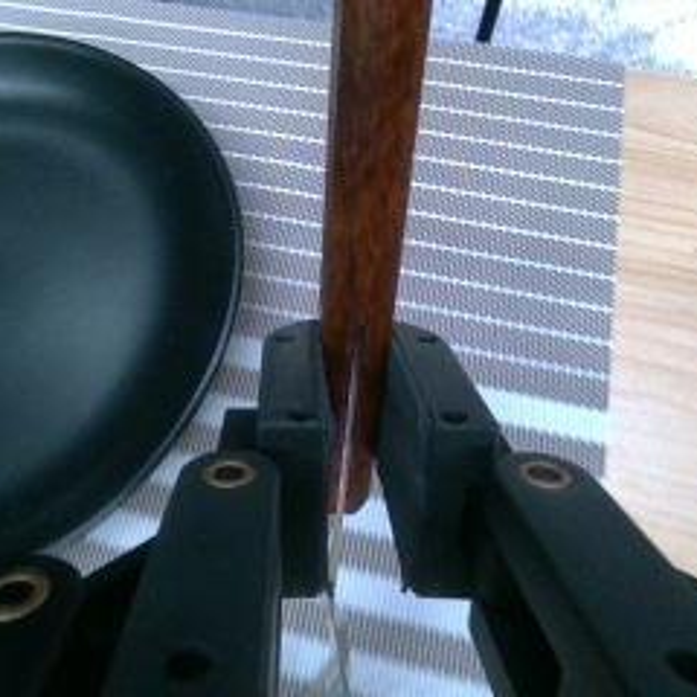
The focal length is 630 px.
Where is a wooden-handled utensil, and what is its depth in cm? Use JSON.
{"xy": [373, 161], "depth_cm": 7.6}
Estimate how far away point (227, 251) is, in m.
0.209
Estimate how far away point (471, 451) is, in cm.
7.6
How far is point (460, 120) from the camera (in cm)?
25.3
